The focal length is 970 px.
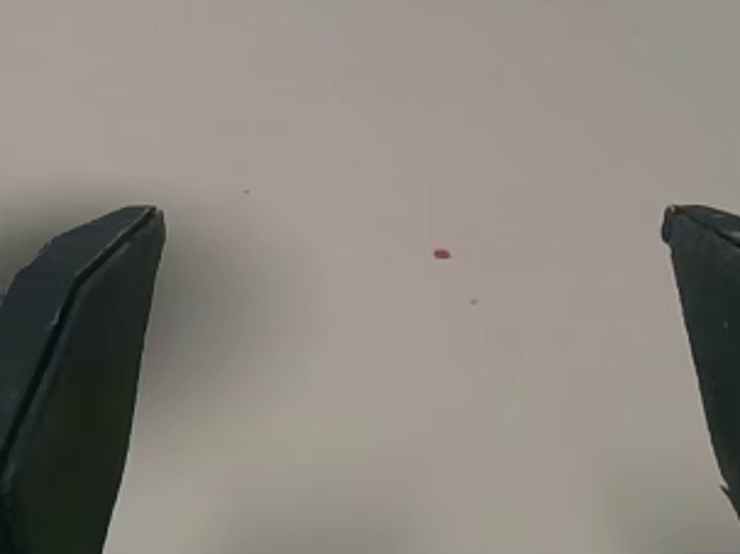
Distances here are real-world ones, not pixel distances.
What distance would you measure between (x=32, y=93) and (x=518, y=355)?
0.608 ft

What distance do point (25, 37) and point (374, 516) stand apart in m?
0.239

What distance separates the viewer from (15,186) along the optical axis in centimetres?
26.8

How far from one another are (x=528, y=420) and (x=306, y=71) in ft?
0.550

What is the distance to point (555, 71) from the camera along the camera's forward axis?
1.125 feet

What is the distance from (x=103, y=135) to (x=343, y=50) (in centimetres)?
10.0

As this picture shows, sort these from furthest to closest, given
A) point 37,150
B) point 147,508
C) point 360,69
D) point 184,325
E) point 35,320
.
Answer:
point 360,69
point 37,150
point 184,325
point 147,508
point 35,320

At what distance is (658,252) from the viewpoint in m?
0.261

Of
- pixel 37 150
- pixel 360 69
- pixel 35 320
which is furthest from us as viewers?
pixel 360 69

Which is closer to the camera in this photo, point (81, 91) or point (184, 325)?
point (184, 325)

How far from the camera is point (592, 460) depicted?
0.205 meters

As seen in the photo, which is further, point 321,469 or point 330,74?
point 330,74

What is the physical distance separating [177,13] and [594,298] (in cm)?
20.9

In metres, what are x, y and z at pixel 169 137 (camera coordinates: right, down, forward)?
(-0.062, -0.043, 0.293)

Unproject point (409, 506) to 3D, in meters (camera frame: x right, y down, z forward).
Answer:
(0.007, 0.044, 0.193)

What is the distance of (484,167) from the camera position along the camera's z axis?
290 millimetres

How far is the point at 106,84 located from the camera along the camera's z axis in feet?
1.044

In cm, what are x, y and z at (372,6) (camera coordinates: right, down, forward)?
(0.2, -11.0, 38.1)

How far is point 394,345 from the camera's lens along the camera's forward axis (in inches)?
8.95

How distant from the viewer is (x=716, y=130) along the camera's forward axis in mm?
316

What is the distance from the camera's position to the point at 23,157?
0.281 m

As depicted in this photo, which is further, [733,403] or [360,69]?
[360,69]
